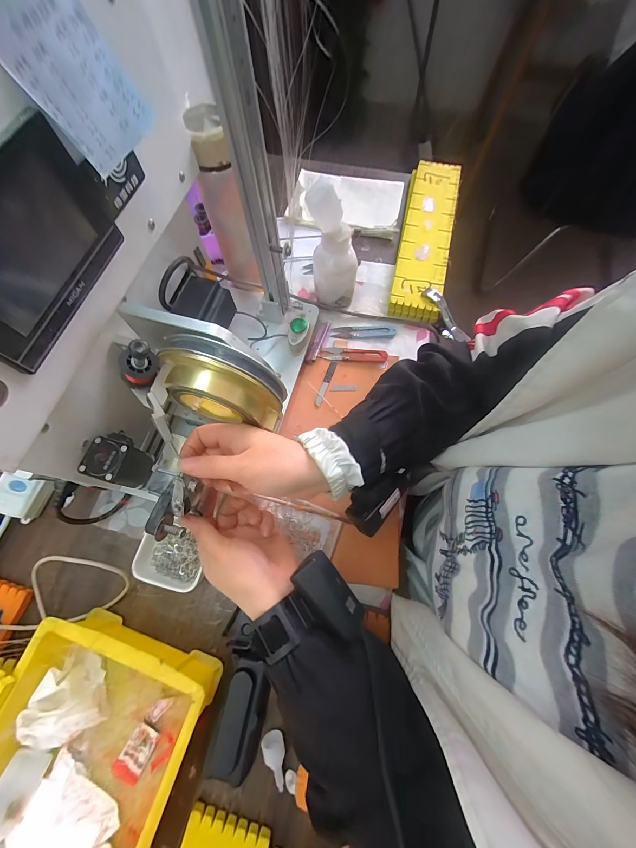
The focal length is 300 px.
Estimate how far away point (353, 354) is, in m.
0.457
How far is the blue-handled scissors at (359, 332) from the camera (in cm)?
48.8
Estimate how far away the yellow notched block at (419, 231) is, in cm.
53.4
